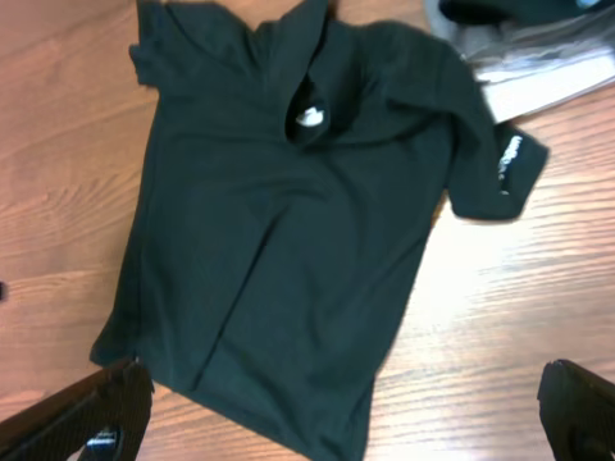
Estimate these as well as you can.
- Looking at this frame, how far are the fingertips from the black fabric at (281, 224)? Tell me briefly.
- 15.5 inches away.
- Sideways adjustment for the small white logo at (511, 151)? Tell me briefly.
- I'd say 6.0 inches right.
